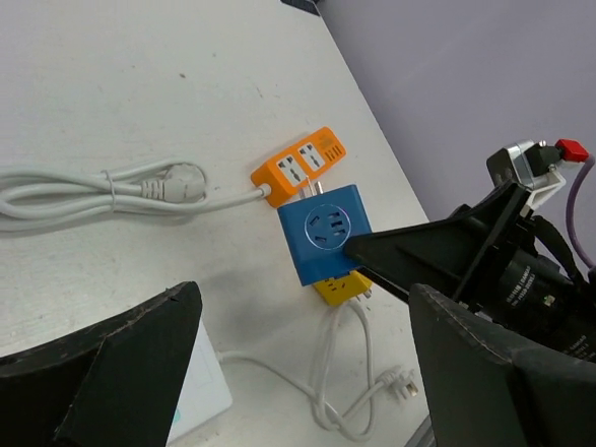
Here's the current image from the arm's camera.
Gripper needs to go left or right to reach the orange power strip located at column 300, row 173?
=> left
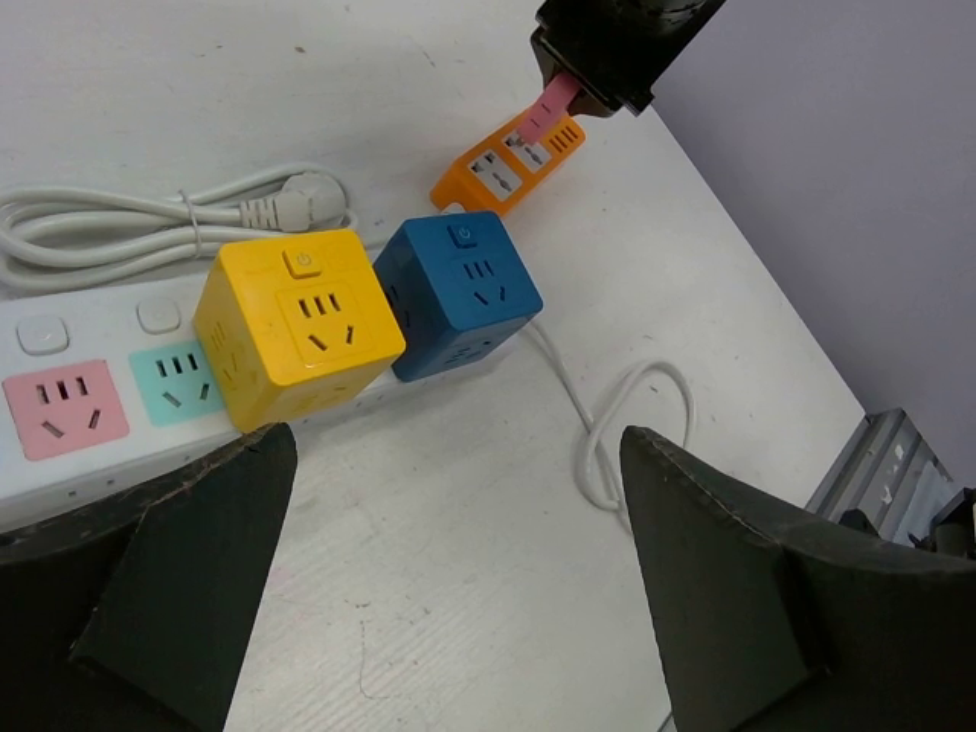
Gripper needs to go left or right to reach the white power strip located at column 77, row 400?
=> left
